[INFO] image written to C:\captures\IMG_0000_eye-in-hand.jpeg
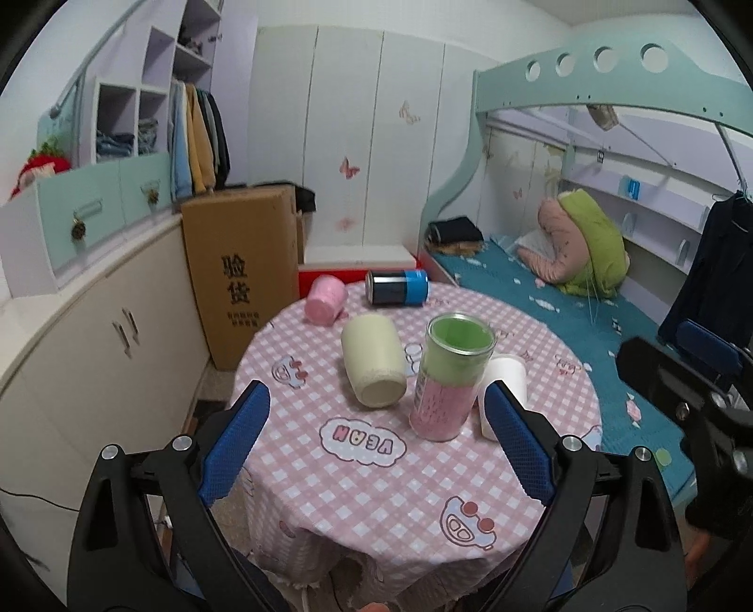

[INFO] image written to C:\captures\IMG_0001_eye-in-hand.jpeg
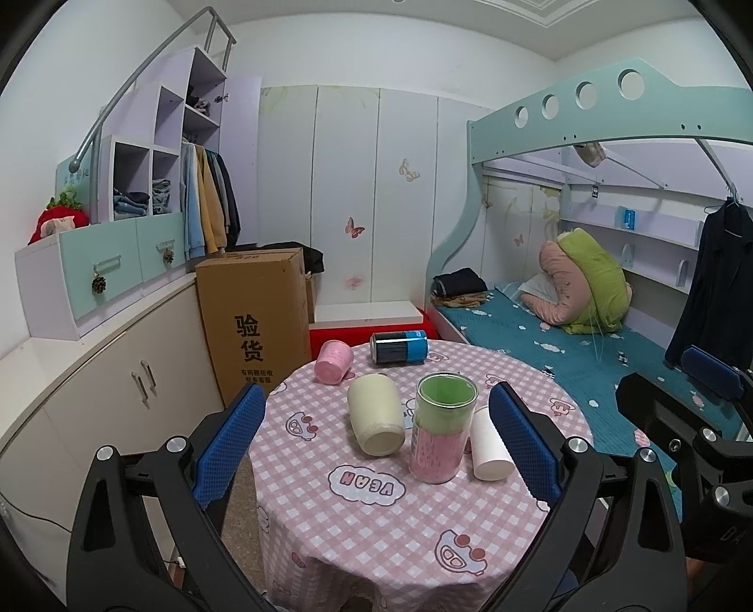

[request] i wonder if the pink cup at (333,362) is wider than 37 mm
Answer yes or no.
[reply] yes
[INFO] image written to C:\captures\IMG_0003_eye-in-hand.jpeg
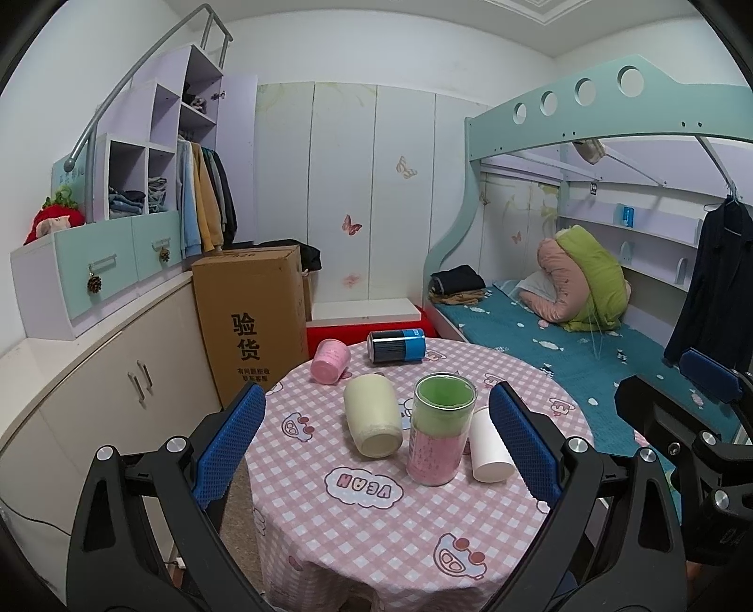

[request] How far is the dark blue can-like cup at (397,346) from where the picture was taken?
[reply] 567 mm
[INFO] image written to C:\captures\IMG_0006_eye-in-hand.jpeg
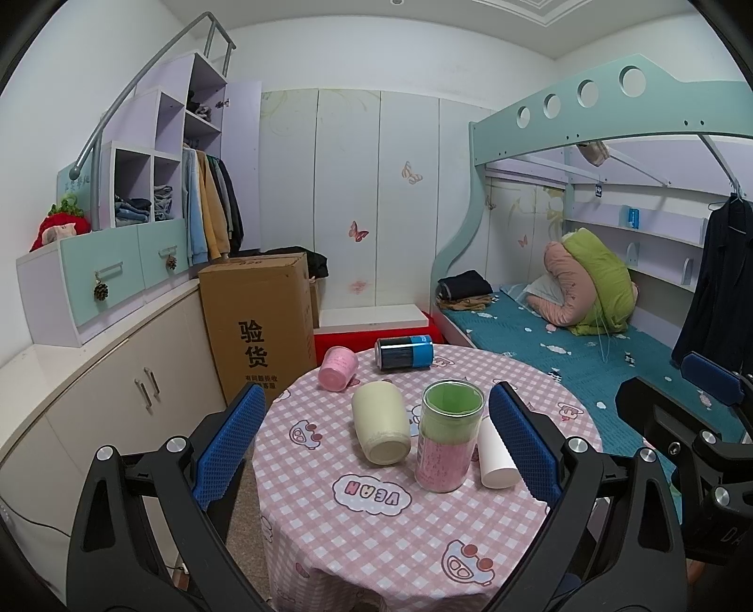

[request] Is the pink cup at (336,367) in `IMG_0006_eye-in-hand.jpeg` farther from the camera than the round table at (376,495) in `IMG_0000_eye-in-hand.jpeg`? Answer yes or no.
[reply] yes
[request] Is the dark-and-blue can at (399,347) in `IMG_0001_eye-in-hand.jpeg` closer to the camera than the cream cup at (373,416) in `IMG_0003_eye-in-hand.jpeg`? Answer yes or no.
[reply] no
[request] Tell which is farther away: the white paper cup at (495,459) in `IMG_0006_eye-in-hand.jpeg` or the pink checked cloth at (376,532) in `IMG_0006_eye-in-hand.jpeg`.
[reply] the white paper cup
